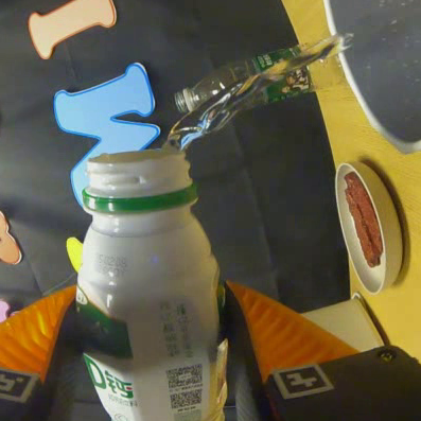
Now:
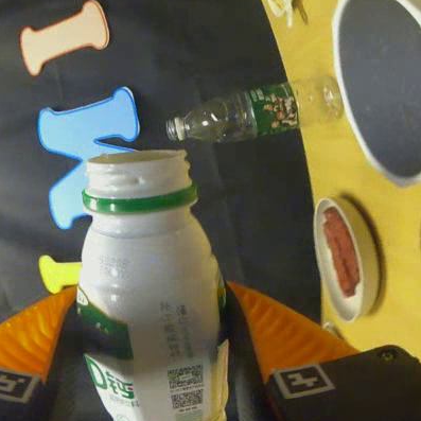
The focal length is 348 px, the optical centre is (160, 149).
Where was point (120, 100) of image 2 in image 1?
[133, 75]
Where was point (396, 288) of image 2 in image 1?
[419, 259]
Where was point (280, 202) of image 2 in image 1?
[302, 170]
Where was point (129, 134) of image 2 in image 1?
[145, 108]
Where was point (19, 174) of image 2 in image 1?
[39, 158]
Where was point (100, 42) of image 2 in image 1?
[107, 21]
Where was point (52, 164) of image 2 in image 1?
[71, 146]
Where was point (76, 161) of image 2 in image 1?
[95, 141]
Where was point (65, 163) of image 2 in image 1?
[83, 144]
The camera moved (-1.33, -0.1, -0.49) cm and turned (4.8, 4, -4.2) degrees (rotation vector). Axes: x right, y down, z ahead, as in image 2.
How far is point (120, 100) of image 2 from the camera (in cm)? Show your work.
Same point in image 1: (133, 75)
Lens distortion: too large to triangulate
Estimated depth ≈ 85.3 cm
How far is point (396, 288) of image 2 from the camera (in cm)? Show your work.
Same point in image 1: (419, 259)
Lens distortion: too large to triangulate
Estimated depth ≈ 25.8 cm
